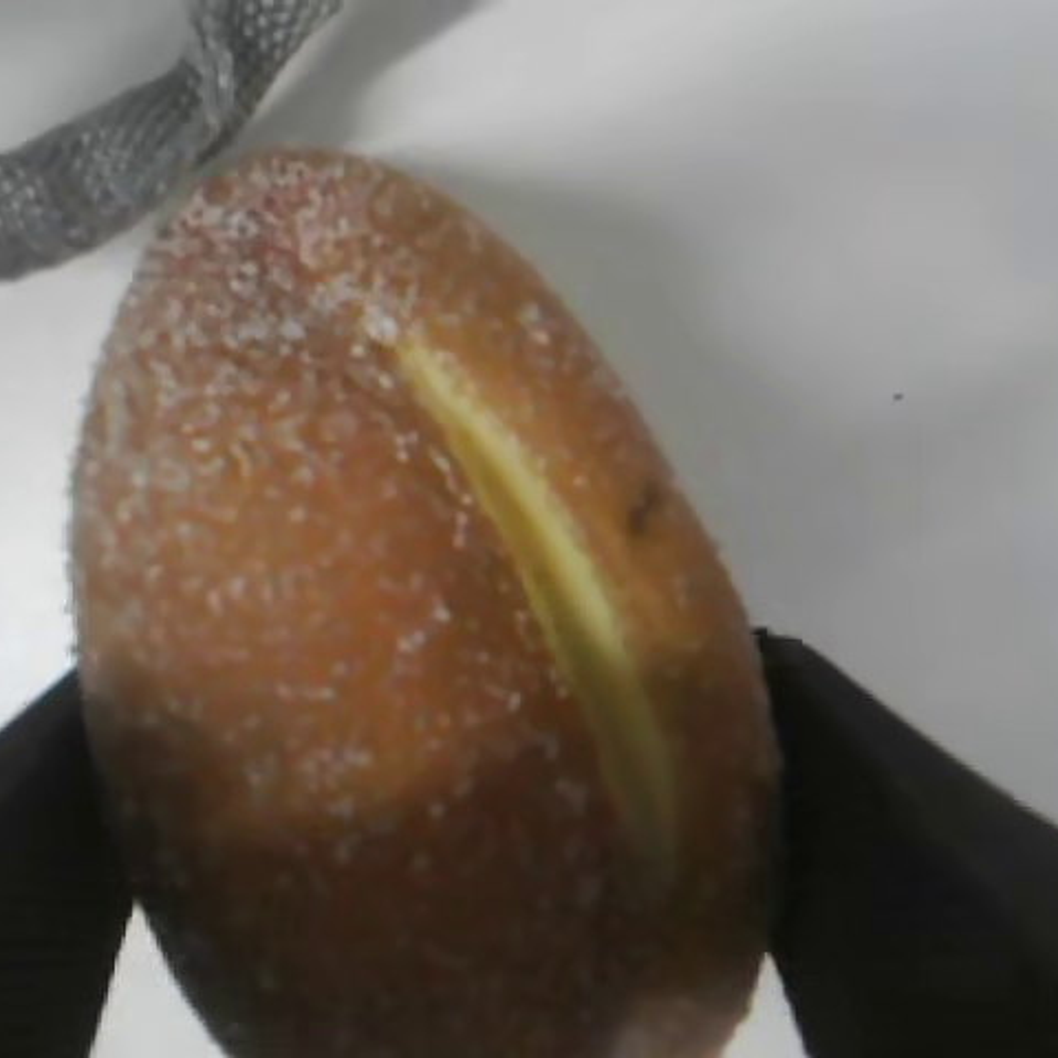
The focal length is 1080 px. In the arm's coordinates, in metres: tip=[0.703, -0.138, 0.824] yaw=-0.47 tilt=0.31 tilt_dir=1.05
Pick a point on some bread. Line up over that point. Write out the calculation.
Bread: pixel (406, 618)
Spot straight below the gripper: (444, 716)
Offset right in the picture ≈ -0.004 m
Offset up in the picture ≈ 0.019 m
Picture right, in the arm's axes = (cos(yaw), sin(yaw)) = (cos(-0.47), sin(-0.47)) = (0.892, -0.453)
Picture up, in the arm's axes = (-sin(yaw), cos(yaw)) = (0.453, 0.892)
Move = offset right * picture right + offset up * picture up = -0.004 * (0.892, -0.453) + 0.019 * (0.453, 0.892) = (0.005, 0.019) m
Target = tip + move = (0.703, -0.138) + (0.005, 0.019) = (0.708, -0.119) m
Length of the move = sqrt(0.005^2 + 0.019^2) = 0.01965 m
Lined up to begin with (within 0.02 m)? 0.01965 < 0.02, so yes
